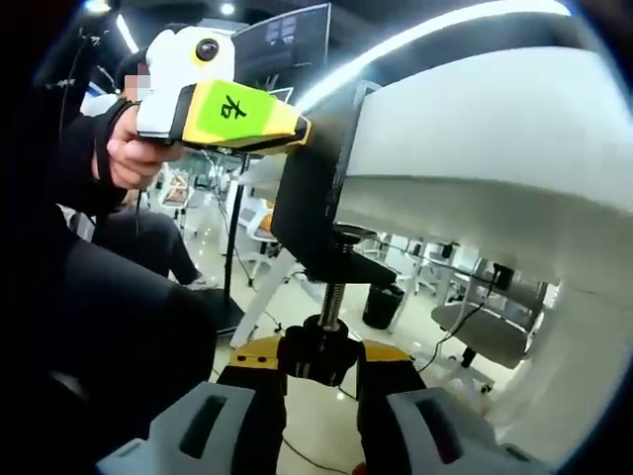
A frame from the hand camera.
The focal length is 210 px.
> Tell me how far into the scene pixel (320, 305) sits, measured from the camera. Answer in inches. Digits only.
60.3
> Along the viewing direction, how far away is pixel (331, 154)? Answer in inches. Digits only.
2.0
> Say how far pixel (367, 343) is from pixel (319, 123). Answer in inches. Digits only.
3.7
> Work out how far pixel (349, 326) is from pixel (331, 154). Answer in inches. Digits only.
55.6
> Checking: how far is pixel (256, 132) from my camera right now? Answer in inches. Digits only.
2.4
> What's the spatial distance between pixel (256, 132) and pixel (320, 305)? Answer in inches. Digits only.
61.7
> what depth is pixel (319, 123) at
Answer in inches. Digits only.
2.4
